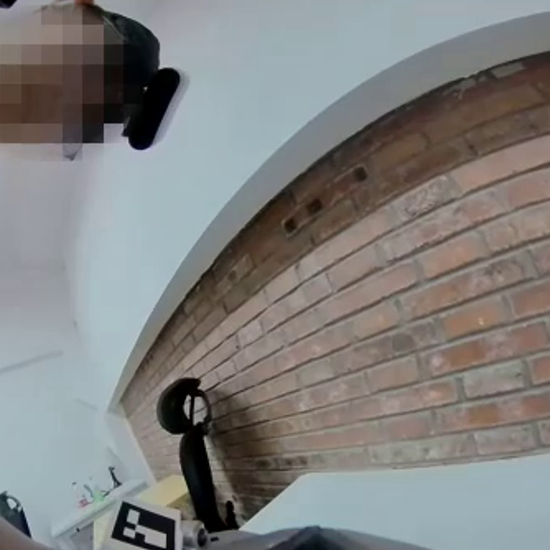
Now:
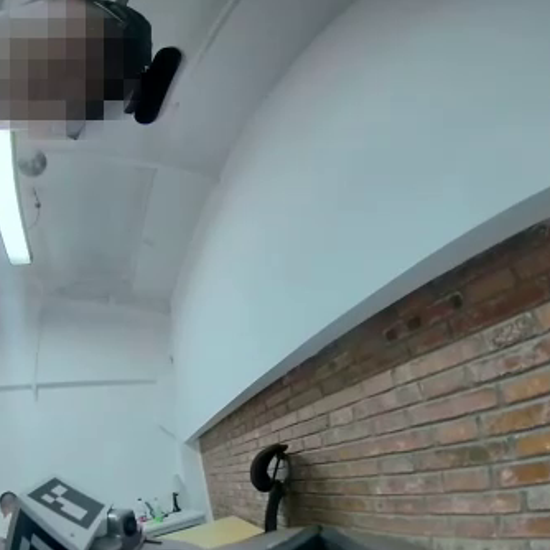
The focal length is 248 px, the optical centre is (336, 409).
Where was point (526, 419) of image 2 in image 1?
[452, 293]
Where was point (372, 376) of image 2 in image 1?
[276, 277]
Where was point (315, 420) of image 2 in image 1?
[224, 345]
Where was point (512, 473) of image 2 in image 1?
[444, 358]
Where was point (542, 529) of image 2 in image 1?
[485, 418]
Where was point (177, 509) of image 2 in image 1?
[117, 484]
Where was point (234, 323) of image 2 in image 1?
[124, 256]
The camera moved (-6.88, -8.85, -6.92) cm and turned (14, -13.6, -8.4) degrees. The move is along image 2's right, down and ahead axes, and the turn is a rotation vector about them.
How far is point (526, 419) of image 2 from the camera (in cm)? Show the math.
In image 1: (452, 293)
Lens distortion: too large to triangulate
Estimated depth ≈ 42.5 cm
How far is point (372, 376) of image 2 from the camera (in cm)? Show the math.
In image 1: (276, 277)
Lens distortion: too large to triangulate
Estimated depth ≈ 69.9 cm
